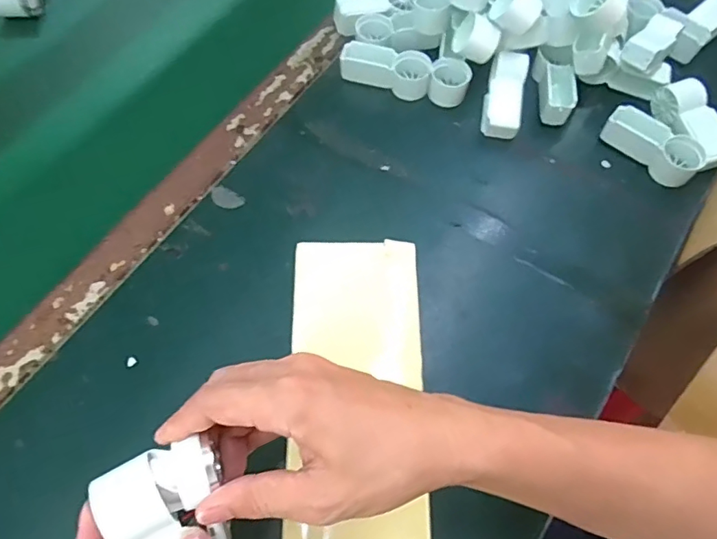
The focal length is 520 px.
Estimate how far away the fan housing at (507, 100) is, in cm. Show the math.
Opposite edges: (511, 51), (497, 138)
Physical size ≈ 8.8 cm
Size in the image = √((511 - 497)² + (138 - 51)²) = 88 px
Distance from the camera = focal length × physical size / size in the image = 520 × 8.8 / 88 = 52.0 cm
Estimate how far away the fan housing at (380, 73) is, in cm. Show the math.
Opposite edges: (339, 63), (430, 79)
Physical size ≈ 9.5 cm
Size in the image = √((430 - 339)² + (79 - 63)²) = 92 px
Distance from the camera = focal length × physical size / size in the image = 520 × 9.5 / 92 = 53.7 cm
